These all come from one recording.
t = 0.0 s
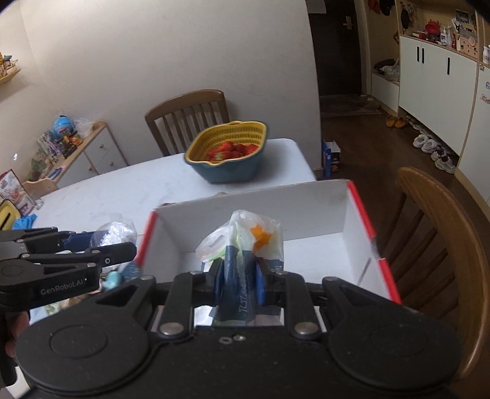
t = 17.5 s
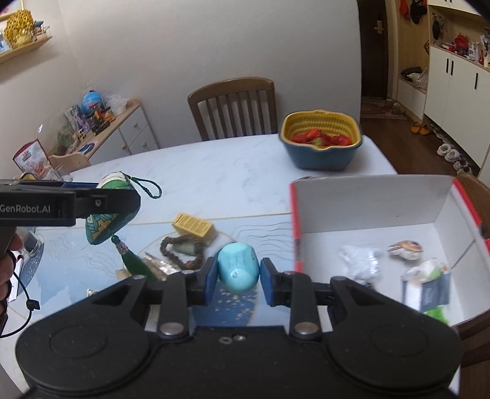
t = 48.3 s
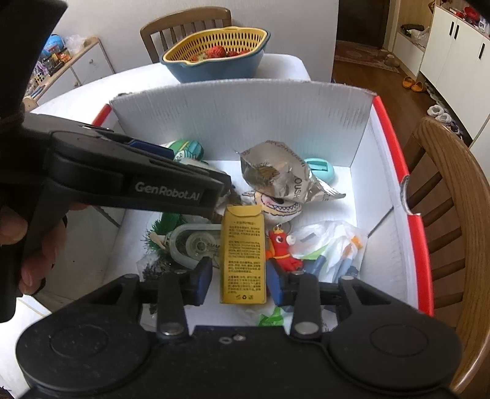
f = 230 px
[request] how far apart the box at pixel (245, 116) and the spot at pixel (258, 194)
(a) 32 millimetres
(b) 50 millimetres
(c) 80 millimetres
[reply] (c)
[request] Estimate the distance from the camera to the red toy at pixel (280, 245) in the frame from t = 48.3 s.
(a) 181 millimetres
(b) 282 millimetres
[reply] (a)
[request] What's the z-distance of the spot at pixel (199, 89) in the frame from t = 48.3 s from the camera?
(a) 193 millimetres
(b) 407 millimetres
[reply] (a)
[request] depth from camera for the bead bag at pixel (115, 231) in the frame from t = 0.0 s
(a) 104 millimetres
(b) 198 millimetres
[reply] (b)
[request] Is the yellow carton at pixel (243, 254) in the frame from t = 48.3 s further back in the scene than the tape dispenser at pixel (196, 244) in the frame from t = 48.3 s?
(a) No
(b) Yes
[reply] (a)
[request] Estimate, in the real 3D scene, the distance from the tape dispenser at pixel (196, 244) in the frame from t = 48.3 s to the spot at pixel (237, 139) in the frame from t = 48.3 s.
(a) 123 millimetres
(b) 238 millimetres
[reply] (a)
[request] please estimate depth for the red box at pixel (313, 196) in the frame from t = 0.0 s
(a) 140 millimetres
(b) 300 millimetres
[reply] (b)
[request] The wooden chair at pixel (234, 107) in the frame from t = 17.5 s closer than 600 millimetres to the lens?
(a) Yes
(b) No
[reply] (b)
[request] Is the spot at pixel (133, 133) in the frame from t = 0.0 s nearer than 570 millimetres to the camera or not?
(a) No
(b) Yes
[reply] (a)
